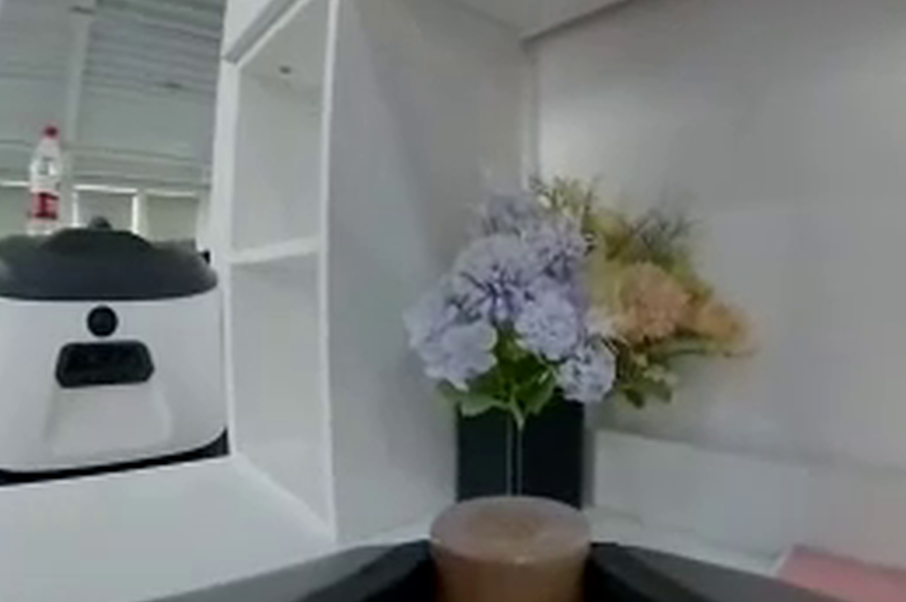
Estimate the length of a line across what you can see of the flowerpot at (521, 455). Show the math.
Physical size: about 14.6 cm
Edges: (459, 455), (585, 455)
Size in pixels = 585 - 459 = 126 px
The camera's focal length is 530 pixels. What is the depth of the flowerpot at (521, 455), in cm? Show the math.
Distance = focal length * physical size / size in pixels = 530 * 14.6 / 126 = 61.4 cm
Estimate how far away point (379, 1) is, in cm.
51.4
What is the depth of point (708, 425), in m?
0.582
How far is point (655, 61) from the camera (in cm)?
59.0
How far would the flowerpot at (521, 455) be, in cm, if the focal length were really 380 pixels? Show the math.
Distance = focal length * physical size / size in pixels = 380 * 14.6 / 126 = 44.0 cm
